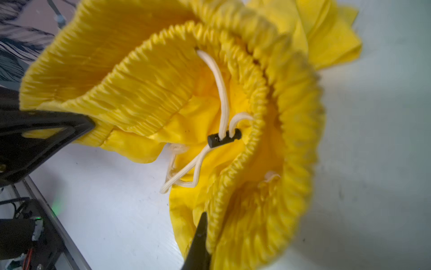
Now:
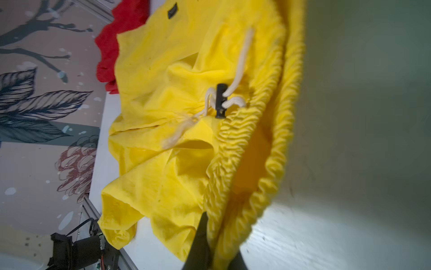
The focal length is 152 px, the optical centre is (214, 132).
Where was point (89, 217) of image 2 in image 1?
[18, 196]
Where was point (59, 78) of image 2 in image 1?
[56, 21]
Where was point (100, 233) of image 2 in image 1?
[37, 218]
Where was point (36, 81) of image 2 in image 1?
[26, 10]
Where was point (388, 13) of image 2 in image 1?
out of view
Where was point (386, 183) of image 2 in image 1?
out of view
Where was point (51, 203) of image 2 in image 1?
out of view
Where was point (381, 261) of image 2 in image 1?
out of view
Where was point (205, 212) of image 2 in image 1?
on the gripper
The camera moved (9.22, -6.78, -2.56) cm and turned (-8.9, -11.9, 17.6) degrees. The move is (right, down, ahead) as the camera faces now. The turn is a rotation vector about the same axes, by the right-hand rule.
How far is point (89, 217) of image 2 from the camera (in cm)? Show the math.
In image 1: (18, 196)
Lens distortion: small, but non-square pixels can throw off triangulation
Depth by eye ≈ 56.6 cm
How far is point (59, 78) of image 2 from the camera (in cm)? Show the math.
In image 1: (56, 21)
Lens distortion: small, but non-square pixels can throw off triangulation
Depth by eye ≈ 57.4 cm
